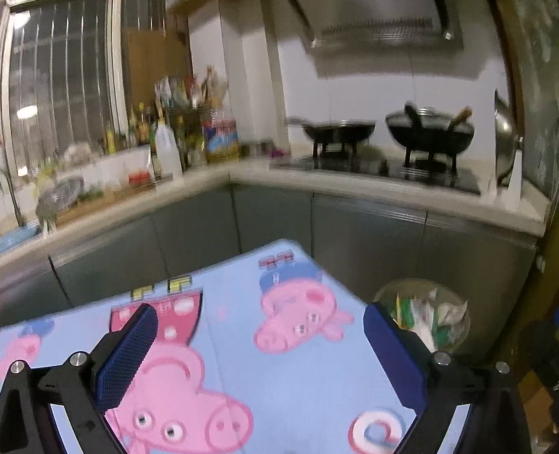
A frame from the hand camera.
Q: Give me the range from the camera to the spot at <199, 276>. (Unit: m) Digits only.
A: 0.531
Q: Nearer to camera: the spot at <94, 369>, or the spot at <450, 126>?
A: spot at <94, 369>
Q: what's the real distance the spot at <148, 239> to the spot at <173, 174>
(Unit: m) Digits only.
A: 0.358
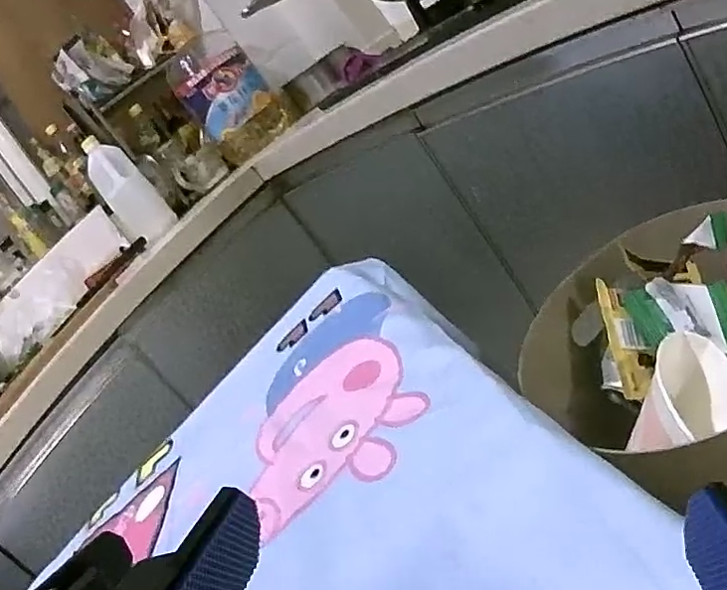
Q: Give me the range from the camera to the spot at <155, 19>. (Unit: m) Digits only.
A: 1.351
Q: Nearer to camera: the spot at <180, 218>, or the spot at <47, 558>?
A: spot at <47, 558>
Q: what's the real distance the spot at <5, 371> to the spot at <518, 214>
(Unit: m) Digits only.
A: 1.060
